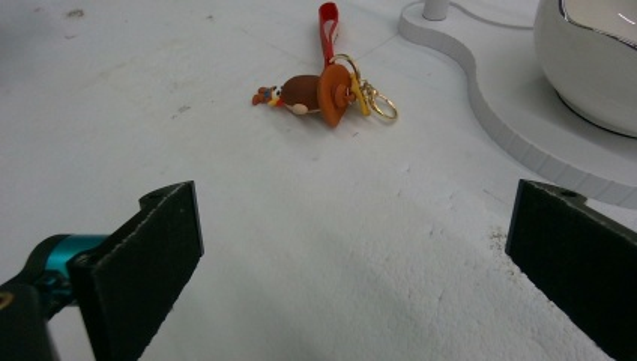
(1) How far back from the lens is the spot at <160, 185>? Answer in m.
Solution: 0.19
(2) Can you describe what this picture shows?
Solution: Two dark gripper jaws are open over a white surface, with a figurine keychain on a red strap lying ahead and a white rounded object at the upper right.
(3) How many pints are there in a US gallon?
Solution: 8 pints
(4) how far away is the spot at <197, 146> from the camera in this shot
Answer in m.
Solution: 0.21
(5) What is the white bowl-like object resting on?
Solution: It is resting on a white base with a wavy edge.
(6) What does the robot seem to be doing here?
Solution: Reaching toward a keychain
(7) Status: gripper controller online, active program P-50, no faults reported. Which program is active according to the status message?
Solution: The active program is P-50.
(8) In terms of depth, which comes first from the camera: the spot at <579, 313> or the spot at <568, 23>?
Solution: spot at <579, 313>
